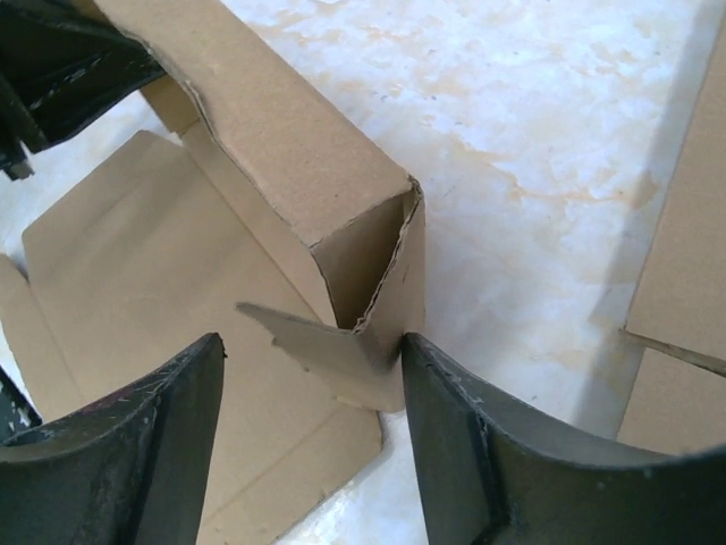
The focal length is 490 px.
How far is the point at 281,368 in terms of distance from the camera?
0.243 metres

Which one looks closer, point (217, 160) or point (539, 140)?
point (539, 140)

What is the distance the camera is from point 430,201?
0.255 metres

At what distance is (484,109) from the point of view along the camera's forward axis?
10.45 inches

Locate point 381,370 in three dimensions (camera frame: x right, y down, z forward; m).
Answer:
(0.005, 0.029, 0.147)

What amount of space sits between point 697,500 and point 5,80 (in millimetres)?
257

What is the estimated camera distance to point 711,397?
17.3 centimetres

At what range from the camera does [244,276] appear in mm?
264

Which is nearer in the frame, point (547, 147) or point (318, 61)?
point (547, 147)

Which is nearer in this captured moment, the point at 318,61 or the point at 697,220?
the point at 697,220

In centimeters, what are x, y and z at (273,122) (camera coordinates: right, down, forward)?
(-2.5, -4.1, 13.4)

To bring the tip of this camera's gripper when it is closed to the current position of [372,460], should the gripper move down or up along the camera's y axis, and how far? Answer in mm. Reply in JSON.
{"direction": "down", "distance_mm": 63}

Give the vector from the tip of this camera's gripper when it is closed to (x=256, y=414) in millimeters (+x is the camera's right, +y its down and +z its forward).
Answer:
(-37, 49, 91)

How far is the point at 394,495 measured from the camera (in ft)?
0.706

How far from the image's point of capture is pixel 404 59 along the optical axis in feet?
0.942

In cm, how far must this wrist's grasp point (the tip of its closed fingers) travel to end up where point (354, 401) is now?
8.6

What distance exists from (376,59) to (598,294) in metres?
0.180

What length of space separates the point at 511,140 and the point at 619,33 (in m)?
0.080

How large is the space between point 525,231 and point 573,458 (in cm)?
18.9

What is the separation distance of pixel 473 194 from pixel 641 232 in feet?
0.250

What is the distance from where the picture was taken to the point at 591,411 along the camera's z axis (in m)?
0.210

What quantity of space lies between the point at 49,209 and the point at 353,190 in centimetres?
28.3

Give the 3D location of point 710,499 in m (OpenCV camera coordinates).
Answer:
(0.026, 0.017, 0.038)

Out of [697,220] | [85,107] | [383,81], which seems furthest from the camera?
[383,81]

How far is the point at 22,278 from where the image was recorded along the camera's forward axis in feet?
0.979

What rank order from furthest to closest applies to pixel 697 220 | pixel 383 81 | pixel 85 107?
pixel 383 81 > pixel 85 107 > pixel 697 220

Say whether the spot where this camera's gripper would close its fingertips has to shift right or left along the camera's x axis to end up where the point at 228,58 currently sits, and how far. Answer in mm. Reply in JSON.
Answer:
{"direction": "left", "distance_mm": 26}
